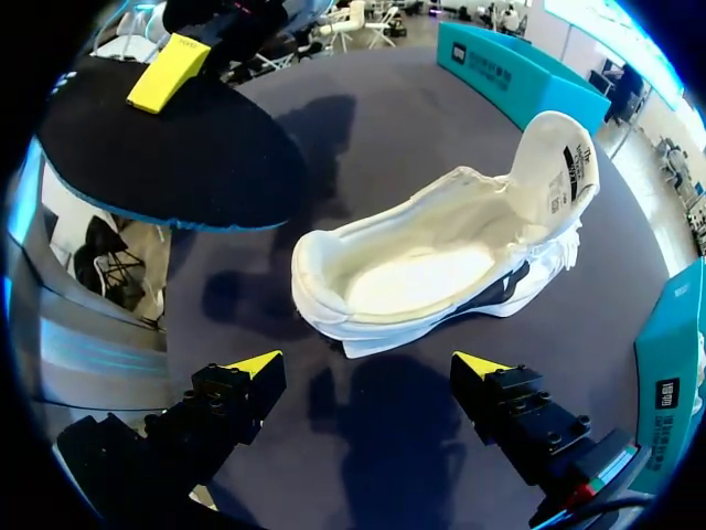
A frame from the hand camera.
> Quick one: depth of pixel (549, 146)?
8.6 centimeters
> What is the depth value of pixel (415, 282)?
18.6 centimeters
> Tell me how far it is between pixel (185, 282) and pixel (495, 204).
36.2 centimeters
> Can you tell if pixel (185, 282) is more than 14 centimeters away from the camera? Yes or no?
Yes
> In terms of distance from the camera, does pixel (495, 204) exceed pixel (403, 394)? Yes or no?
No
